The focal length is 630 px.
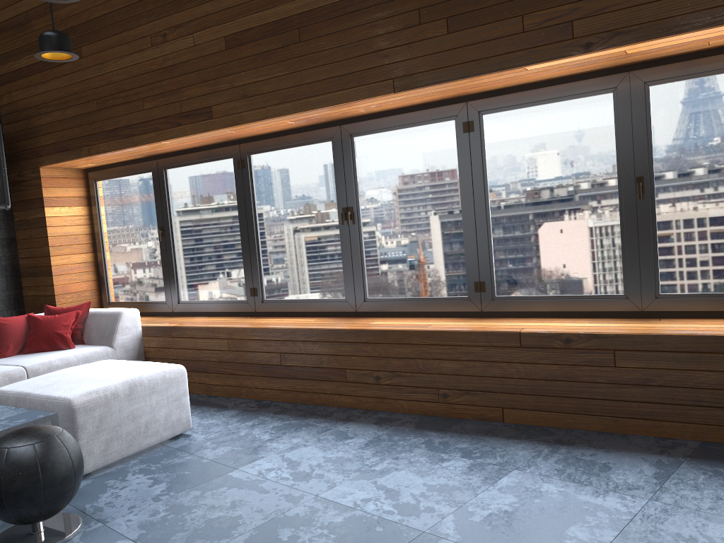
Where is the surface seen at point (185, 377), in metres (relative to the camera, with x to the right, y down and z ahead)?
(-1.08, 0.66, 3.85)

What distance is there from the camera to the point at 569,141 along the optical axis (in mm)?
3698

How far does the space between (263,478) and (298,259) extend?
2.06 m

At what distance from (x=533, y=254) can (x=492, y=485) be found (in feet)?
5.24

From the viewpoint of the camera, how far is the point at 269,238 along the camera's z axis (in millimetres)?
4937

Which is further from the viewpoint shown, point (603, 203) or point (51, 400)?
point (603, 203)

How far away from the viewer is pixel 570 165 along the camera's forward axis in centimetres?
371

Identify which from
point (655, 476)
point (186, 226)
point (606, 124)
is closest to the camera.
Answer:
point (655, 476)

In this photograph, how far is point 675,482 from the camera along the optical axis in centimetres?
265

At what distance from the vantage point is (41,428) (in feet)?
8.66

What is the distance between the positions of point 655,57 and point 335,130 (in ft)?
6.90

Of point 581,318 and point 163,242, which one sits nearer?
point 581,318

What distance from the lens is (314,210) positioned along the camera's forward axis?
4.69 meters

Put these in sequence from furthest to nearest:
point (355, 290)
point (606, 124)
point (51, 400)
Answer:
1. point (355, 290)
2. point (606, 124)
3. point (51, 400)

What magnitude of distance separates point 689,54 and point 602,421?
1998 mm

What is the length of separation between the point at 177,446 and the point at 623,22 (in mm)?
3300

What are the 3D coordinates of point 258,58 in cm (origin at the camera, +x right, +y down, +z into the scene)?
(-70, -143, 422)

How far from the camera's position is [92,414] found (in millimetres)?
3286

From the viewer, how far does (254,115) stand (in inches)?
169

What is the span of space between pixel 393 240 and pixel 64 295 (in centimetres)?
329

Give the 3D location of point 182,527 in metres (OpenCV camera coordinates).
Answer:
(-0.75, 1.07, 2.62)

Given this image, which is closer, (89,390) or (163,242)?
(89,390)

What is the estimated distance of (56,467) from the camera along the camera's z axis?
2523 millimetres
